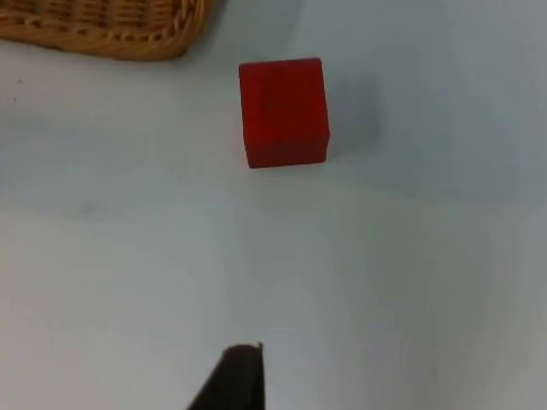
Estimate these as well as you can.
For this image, is the camera closer to the basket located at (105, 18) or not, when compared with the red cube located at (285, 112)?
A. Yes
B. No
B.
What's the camera depth reading for the point at (27, 162)?
A. 27.2 inches
B. 17.1 inches
B.
Where along the depth axis is the point at (333, 211), counting from the camera?
A. 8.6 inches
B. 16.5 inches
B.
Range to the point at (342, 9)?
A. 18.1 inches
B. 9.0 inches
A.
Quick one: depth of the point at (418, 165)?
A. 36.6 inches
B. 24.8 inches
C. 16.8 inches
D. 11.3 inches
C.
how far away is the point at (492, 183) from the camera in this shot
A. 16.6 inches
B. 29.1 inches
A.
How distant is the red cube located at (285, 112) from the point at (492, 183)?
A. 1.7 inches
B. 5.4 inches
C. 9.8 inches
D. 3.0 inches
B.
